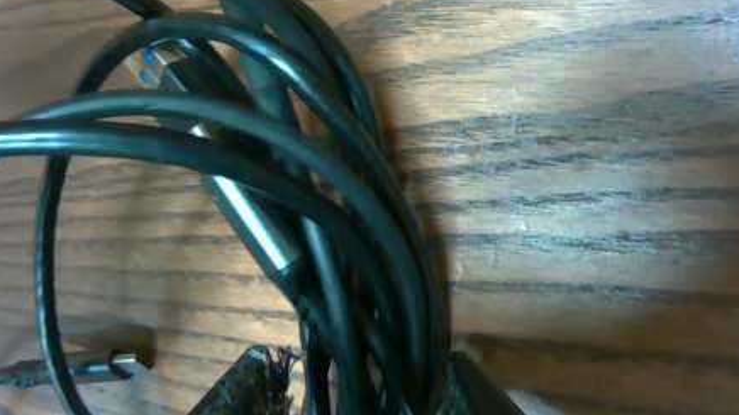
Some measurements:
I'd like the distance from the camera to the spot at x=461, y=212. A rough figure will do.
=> The spot at x=461, y=212 sits 4 inches from the camera.
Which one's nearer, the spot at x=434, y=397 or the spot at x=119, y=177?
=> Comparing the spot at x=434, y=397 with the spot at x=119, y=177, the nearer to the camera is the spot at x=434, y=397.
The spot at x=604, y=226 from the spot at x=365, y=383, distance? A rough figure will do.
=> Between the spot at x=604, y=226 and the spot at x=365, y=383, the distance is 2 inches.
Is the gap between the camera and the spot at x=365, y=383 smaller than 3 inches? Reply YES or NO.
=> NO
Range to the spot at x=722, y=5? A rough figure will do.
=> The spot at x=722, y=5 is at a depth of 3 inches.
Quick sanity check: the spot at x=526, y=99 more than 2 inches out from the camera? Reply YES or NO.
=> YES
